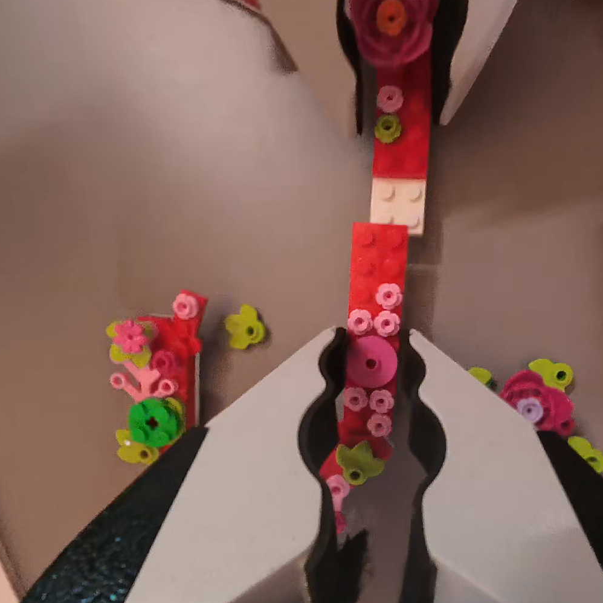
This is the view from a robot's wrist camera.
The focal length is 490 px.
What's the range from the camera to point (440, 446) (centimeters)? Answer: Approx. 8.8 cm
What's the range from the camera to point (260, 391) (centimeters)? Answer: Approx. 10.6 cm
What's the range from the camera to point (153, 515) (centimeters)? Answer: Approx. 7.6 cm
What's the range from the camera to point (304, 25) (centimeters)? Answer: Approx. 11.9 cm
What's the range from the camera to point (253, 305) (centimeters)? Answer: Approx. 17.3 cm
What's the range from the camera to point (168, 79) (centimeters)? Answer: Approx. 18.4 cm
